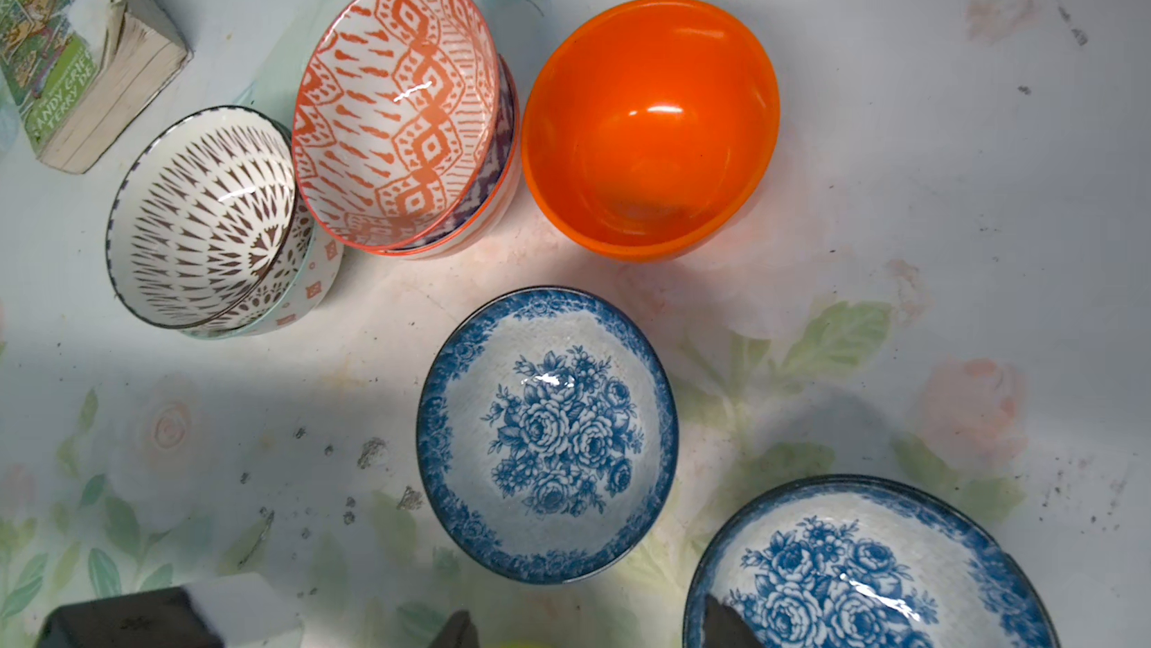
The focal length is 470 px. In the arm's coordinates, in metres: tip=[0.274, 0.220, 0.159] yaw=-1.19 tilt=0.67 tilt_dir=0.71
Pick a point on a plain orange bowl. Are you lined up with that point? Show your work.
Plain orange bowl: at (648, 125)
Going straight down, the gripper lands at: (640, 537)
Error right in the picture ≈ 0.004 m
Error up in the picture ≈ 0.189 m
Picture right, in the arm's axes = (cos(yaw), sin(yaw)) = (cos(-1.19), sin(-1.19)) = (0.372, -0.928)
Picture up, in the arm's axes = (-sin(yaw), cos(yaw)) = (0.928, 0.372)
Move = error right · picture right + error up · picture up = 0.004 · (0.372, -0.928) + 0.189 · (0.928, 0.372) = (0.177, 0.067) m
New position = tip + move = (0.274, 0.220) + (0.177, 0.067) = (0.451, 0.287) m
Length of the move = √(0.177² + 0.067²) = 0.189 m
Lined up (within 0.02 m)? 0.189 ≥ 0.02, so no
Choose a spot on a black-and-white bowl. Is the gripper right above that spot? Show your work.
Black-and-white bowl: at (211, 217)
Going straight down, the gripper lands at: (640, 537)
Error right in the picture ≈ -0.258 m
Error up in the picture ≈ 0.158 m
Picture right, in the arm's axes = (cos(yaw), sin(yaw)) = (cos(-1.19), sin(-1.19)) = (0.372, -0.928)
Picture up, in the arm's axes = (-sin(yaw), cos(yaw)) = (0.928, 0.372)
Move = error right · picture right + error up · picture up = -0.258 · (0.372, -0.928) + 0.158 · (0.928, 0.372) = (0.051, 0.298) m
New position = tip + move = (0.274, 0.220) + (0.051, 0.298) = (0.325, 0.518) m
Length of the move = √(0.051² + 0.298²) = 0.302 m
Lined up (within 0.02 m)? 0.302 ≥ 0.02, so no
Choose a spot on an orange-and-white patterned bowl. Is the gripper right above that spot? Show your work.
Orange-and-white patterned bowl: at (399, 110)
Going straight down, the gripper lands at: (640, 537)
Error right in the picture ≈ -0.131 m
Error up in the picture ≈ 0.202 m
Picture right, in the arm's axes = (cos(yaw), sin(yaw)) = (cos(-1.19), sin(-1.19)) = (0.372, -0.928)
Picture up, in the arm's axes = (-sin(yaw), cos(yaw)) = (0.928, 0.372)
Move = error right · picture right + error up · picture up = -0.131 · (0.372, -0.928) + 0.202 · (0.928, 0.372) = (0.139, 0.197) m
New position = tip + move = (0.274, 0.220) + (0.139, 0.197) = (0.413, 0.417) m
Length of the move = √(0.139² + 0.197²) = 0.241 m
Lined up (within 0.02 m)? 0.241 ≥ 0.02, so no
